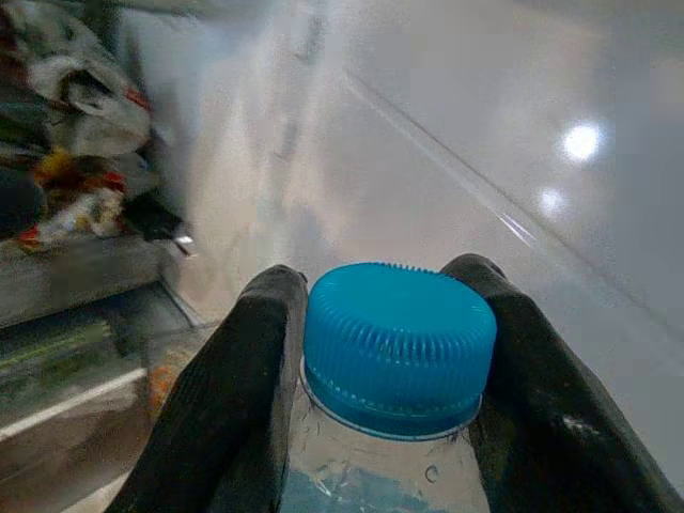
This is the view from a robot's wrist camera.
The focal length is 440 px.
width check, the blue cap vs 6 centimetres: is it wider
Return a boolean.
false

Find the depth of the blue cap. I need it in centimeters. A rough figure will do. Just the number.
6

